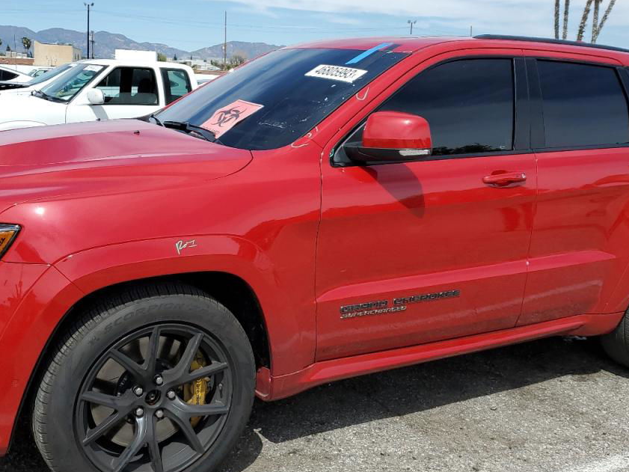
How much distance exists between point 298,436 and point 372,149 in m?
1.40

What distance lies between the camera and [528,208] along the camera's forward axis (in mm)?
3588

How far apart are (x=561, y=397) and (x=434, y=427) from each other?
864mm

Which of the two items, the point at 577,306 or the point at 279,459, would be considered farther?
the point at 577,306

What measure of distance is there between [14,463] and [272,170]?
1.61 metres

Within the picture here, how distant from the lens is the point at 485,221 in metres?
3.47

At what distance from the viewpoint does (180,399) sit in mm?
2909

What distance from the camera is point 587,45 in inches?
164

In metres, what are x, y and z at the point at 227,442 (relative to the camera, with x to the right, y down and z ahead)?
(-0.34, 0.81, 3.01)

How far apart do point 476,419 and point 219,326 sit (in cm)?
159

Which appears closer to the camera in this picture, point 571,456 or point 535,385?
point 571,456

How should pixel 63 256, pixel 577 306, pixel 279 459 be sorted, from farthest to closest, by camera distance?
pixel 577 306
pixel 279 459
pixel 63 256

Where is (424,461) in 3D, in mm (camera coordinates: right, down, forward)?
(475, 975, 3343)

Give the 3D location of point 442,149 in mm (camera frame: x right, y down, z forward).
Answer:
(575, -388, 3413)

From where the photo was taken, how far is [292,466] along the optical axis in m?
3.26

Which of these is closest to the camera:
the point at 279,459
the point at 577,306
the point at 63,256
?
the point at 63,256

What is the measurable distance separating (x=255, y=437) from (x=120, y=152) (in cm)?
142

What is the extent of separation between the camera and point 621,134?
4.03m

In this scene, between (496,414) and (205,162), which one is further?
(496,414)

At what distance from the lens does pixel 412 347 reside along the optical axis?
345 centimetres

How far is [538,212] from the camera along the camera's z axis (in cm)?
363

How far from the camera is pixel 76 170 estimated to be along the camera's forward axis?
273 cm

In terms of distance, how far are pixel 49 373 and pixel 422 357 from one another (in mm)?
1642
